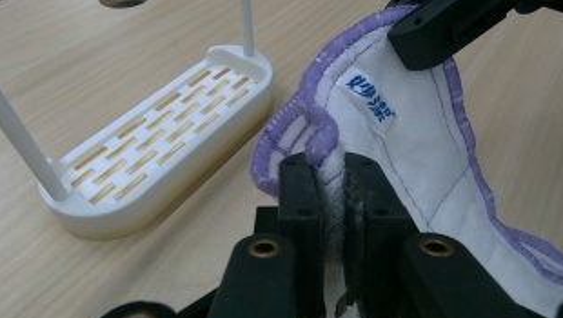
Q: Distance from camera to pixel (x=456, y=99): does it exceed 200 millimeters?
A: nope
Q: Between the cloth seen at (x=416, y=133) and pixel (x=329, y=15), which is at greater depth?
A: The farther one is pixel (x=329, y=15).
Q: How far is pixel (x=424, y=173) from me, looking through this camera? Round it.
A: Around 14 centimeters.
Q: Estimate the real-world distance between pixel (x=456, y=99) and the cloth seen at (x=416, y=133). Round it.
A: Around 3 centimeters, point to point.
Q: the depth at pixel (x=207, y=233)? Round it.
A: About 22 centimeters from the camera.
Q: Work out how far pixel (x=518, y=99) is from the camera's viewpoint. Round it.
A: Maybe 30 centimeters.
